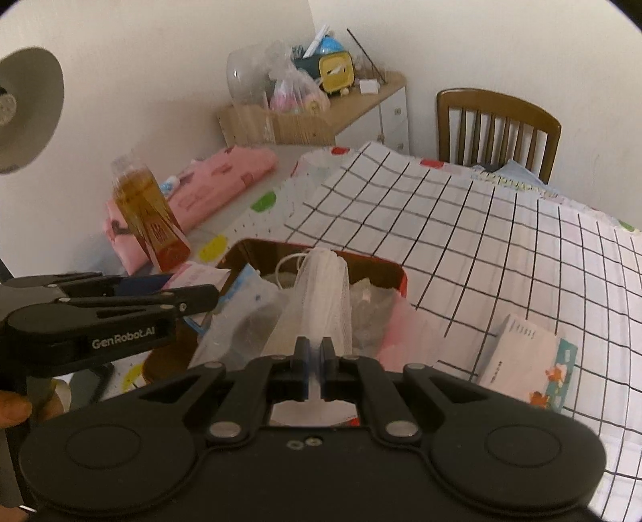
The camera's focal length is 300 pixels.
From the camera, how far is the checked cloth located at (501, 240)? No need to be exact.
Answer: I'd estimate 13 inches.
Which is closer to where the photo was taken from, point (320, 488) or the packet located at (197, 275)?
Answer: Point (320, 488).
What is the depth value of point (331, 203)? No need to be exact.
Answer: Maybe 17 inches.
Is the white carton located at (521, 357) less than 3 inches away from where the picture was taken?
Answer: no
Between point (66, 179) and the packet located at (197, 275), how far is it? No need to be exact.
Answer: I'd say 21 inches.
